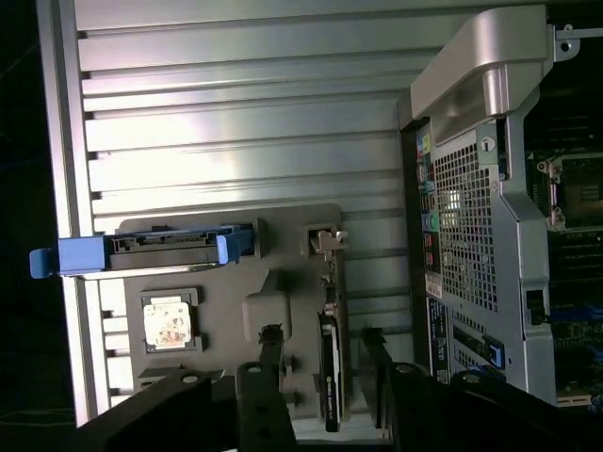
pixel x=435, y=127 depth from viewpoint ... 31.0 cm
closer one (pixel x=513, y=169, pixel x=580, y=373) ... pixel x=513, y=169
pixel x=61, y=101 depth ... 36.9 cm
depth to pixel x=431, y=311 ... 36.0 cm
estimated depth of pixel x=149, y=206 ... 37.0 cm
